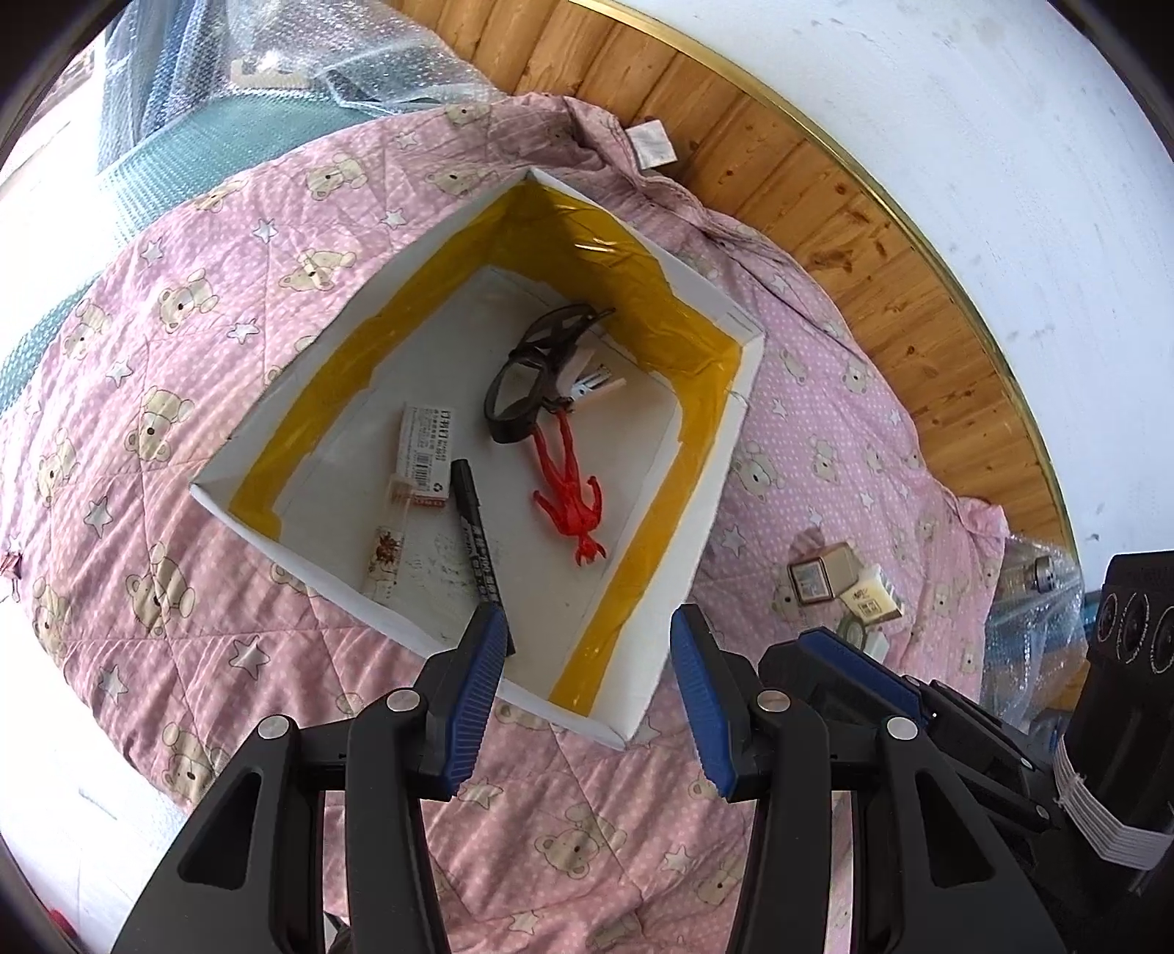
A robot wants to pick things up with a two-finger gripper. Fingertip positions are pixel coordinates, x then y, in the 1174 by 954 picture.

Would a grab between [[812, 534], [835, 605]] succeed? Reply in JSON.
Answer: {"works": true}

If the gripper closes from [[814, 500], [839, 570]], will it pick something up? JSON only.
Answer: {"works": false, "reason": "slips"}

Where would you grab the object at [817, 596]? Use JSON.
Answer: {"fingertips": [[798, 545], [831, 605]]}

